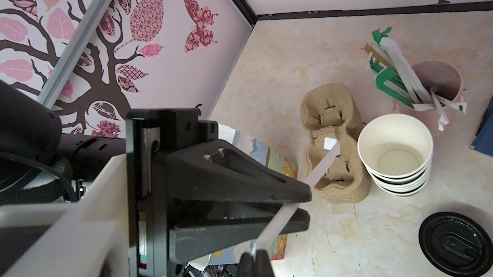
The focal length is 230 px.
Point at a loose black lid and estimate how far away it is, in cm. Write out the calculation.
Location: (456, 245)
Edge pixels: (442, 271), (470, 219)
Span in the image = sqrt((470 - 442)^2 + (271 - 219)^2) = 59 px
Physical span: about 8.8 cm
Distance from the camera = focal length * physical span / span in the image = 230 * 8.8 / 59 = 34.3 cm
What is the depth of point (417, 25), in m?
0.558
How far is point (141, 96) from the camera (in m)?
0.751
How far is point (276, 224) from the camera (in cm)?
11.6
